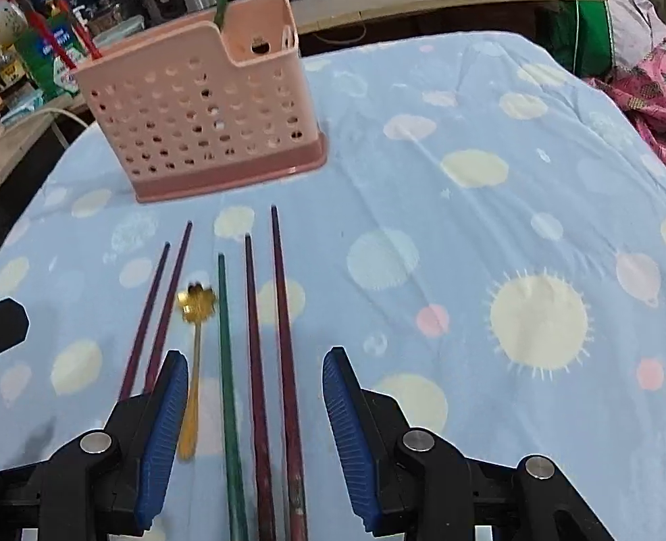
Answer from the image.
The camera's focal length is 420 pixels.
The distance between the lens and the gold spoon near (x=197, y=304) is 26.3 cm.
Along the camera's viewing axis, the basket near (x=202, y=116) is 30.3 cm out.
Out of the green chopstick near (x=229, y=413) and the point at (x=444, y=269), the one further from the camera is the point at (x=444, y=269).
In this image, the point at (x=452, y=167) is behind the point at (x=240, y=466) by roughly 11.7 cm.
The point at (x=531, y=408) lies at roughly 18.6 cm from the camera.
How much farther the point at (x=505, y=333) is than the point at (x=123, y=432) from the camera: 13.9 cm.
From where the picture was taken, the point at (x=97, y=360) is about 25.4 cm away.
